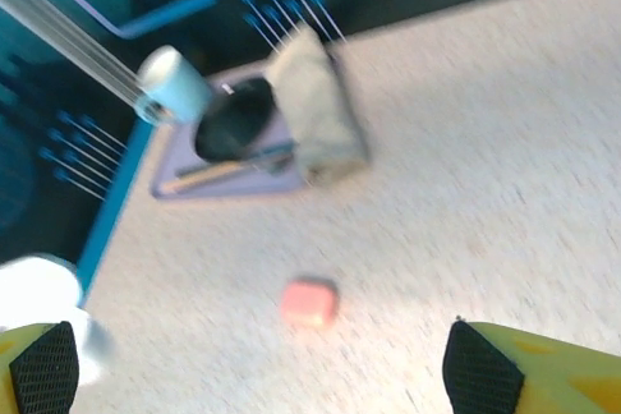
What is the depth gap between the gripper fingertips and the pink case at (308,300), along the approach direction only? 32.2 cm.
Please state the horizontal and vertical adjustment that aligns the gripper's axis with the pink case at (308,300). 5.4 cm right and 27.6 cm down.
